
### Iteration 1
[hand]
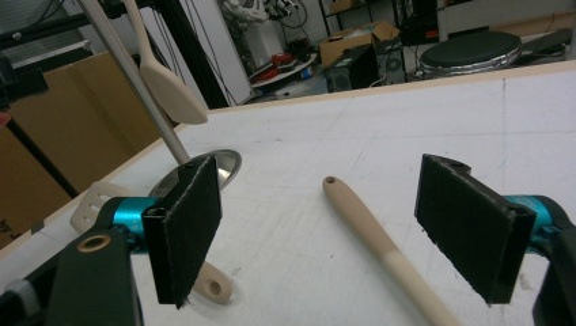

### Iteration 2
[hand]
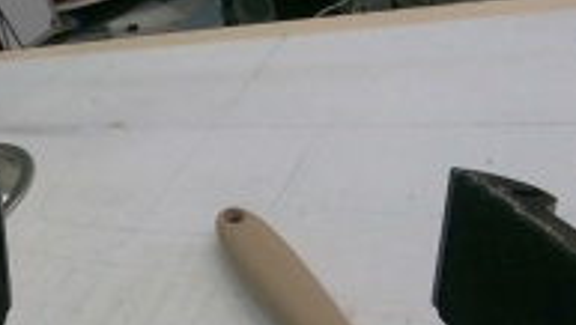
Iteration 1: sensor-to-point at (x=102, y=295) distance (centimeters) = 4.7
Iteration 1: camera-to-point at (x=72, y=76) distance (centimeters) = 175.0
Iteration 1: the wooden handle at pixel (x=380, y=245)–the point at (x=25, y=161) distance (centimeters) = 211.4
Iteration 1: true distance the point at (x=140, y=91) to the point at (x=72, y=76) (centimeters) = 184.4
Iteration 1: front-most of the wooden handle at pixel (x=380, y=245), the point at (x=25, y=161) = wooden handle at pixel (x=380, y=245)
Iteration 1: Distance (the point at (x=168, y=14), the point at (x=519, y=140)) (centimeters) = 150.0
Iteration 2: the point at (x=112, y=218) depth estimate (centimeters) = 32.9
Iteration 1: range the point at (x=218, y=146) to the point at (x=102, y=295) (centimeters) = 46.9
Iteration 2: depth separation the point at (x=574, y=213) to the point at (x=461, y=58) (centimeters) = 12.6
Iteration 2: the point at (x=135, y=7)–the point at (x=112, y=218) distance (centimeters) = 298.7
